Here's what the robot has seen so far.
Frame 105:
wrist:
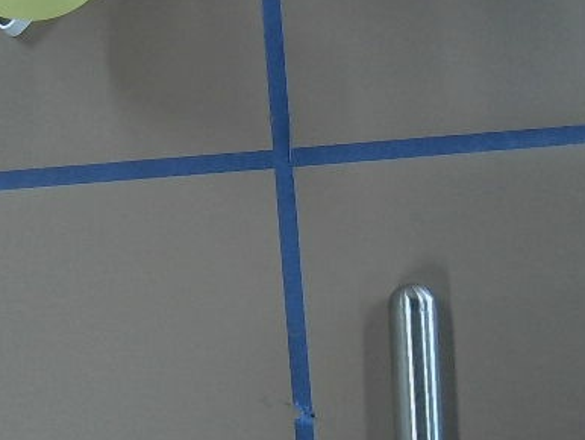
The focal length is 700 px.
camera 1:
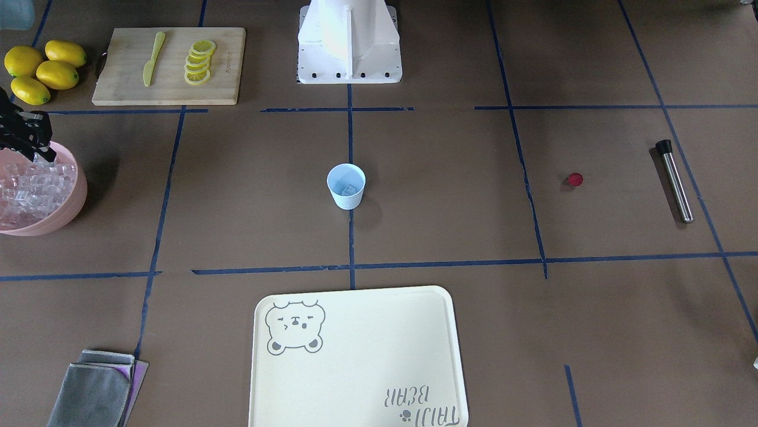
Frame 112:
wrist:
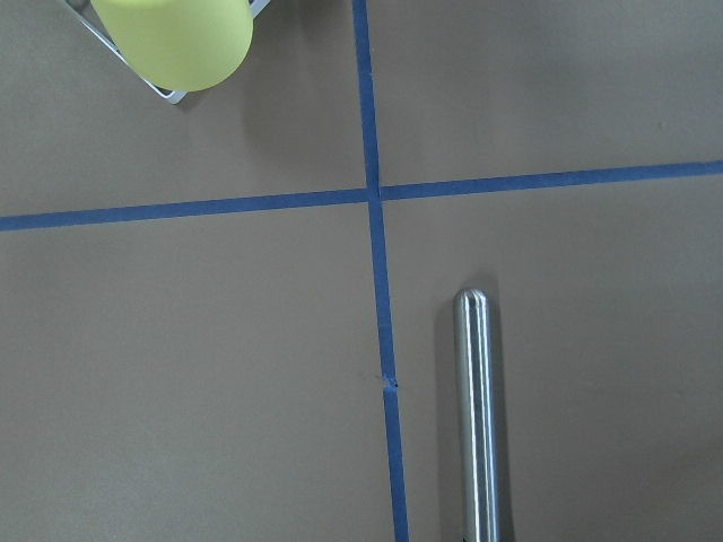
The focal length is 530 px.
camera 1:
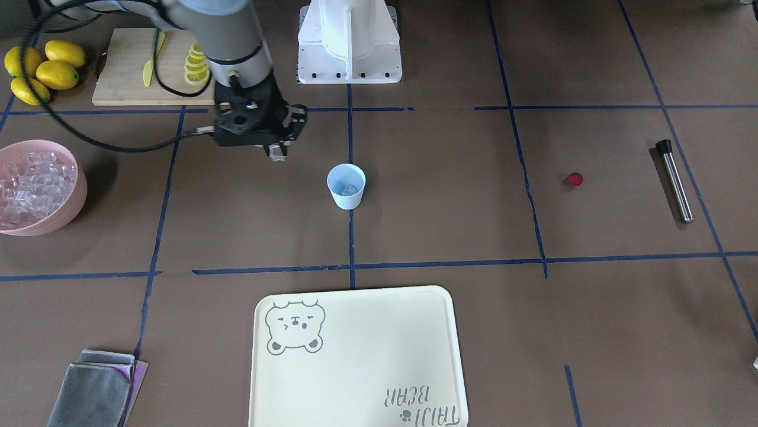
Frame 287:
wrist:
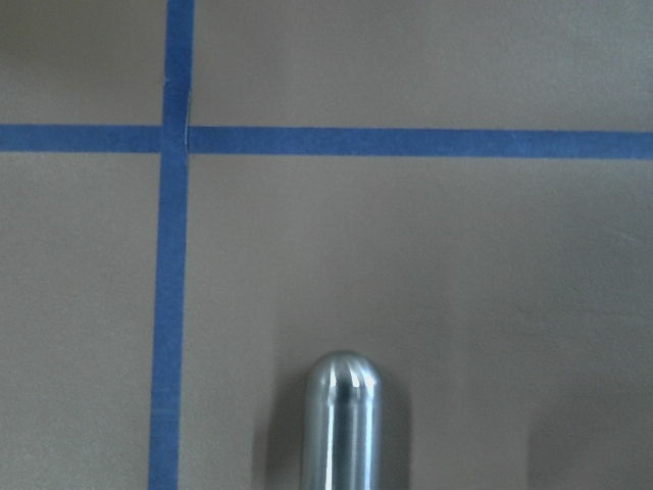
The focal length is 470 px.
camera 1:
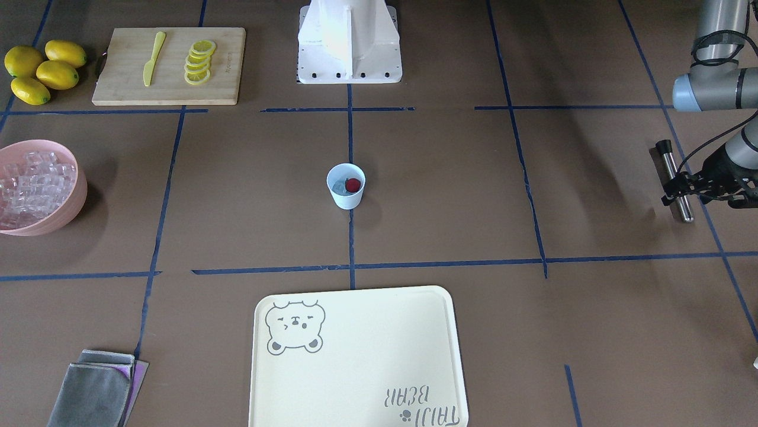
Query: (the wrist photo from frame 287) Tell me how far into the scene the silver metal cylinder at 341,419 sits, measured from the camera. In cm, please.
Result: About 14.5 cm.
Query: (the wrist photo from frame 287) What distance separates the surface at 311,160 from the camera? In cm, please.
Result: About 16.5 cm.
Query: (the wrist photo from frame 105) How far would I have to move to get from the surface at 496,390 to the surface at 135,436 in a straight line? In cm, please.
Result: About 19.3 cm.
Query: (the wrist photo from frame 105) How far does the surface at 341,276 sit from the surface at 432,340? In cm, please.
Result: About 5.7 cm.
